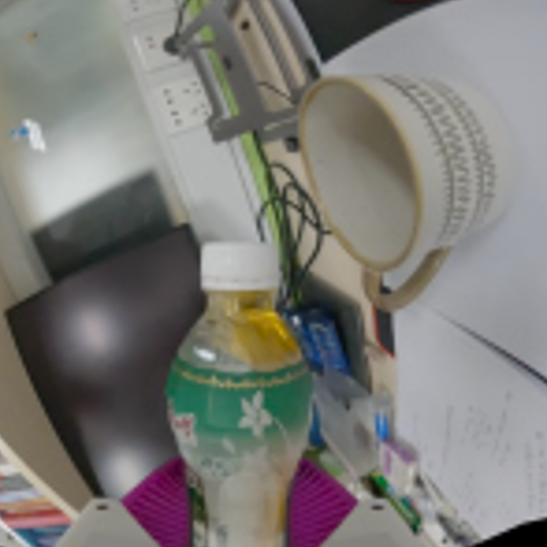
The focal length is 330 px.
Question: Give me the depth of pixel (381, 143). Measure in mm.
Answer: It's roughly 161 millimetres from the lens.

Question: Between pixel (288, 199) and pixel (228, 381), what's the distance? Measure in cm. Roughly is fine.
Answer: Somewhere around 39 centimetres.

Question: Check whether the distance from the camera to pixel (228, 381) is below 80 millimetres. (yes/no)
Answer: no

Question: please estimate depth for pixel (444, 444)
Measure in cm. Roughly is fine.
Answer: Maybe 26 centimetres.

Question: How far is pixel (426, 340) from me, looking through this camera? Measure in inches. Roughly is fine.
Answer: Its depth is about 10 inches.

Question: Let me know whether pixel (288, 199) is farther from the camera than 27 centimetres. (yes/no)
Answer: yes

